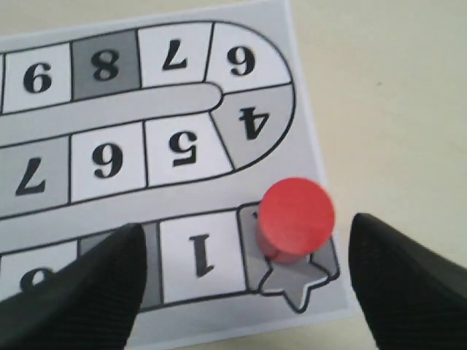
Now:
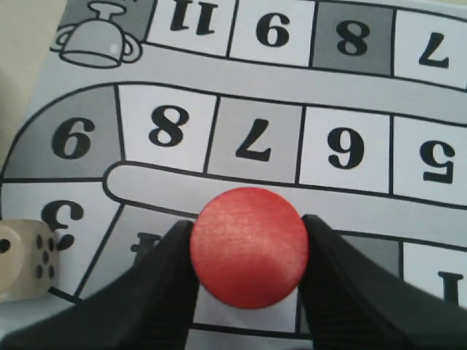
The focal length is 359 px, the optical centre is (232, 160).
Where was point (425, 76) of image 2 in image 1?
[168, 80]
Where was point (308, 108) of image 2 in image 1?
[73, 136]
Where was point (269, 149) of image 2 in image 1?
[44, 181]
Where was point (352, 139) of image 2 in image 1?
[112, 151]
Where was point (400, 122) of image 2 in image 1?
[150, 125]
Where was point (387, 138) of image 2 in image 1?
[141, 142]
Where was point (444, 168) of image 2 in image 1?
[189, 152]
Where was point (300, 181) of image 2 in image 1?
[73, 200]
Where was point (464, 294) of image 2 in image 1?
[210, 249]
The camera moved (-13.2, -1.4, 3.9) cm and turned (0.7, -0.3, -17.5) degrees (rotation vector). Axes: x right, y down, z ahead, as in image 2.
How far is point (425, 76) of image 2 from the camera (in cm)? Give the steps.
Match in image 1: (168, 80)
Lens distortion: small
Without the rotation = (168, 80) rotated by (-0.7, 0.3, 17.5) degrees = (196, 69)
Shift in x = 196 − 425 = -229 px
Pixels from centre = 196 − 232 = -36 px
Depth = (focal length × move right − pixels from centre × move ahead) / shift = (359 × (-13.2) − (-36) × 3.9) / (-229) = (-4738.8 − (-140.4)) / (-229) = -4598.4 / (-229) = 20.1 cm
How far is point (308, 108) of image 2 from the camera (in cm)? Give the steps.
Match in image 1: (73, 136)
Lens distortion: small
Without the rotation = (73, 136) rotated by (-0.7, 0.3, 17.5) degrees = (89, 94)
Shift in x = 89 − 308 = -219 px
Pixels from centre = 89 − 232 = -143 px
Depth = (focal length × move right − pixels from centre × move ahead) / shift = (359 × (-13.2) − (-143) × 3.9) / (-219) = (-4738.8 − (-557.7)) / (-219) = -4181.1 / (-219) = 19.1 cm
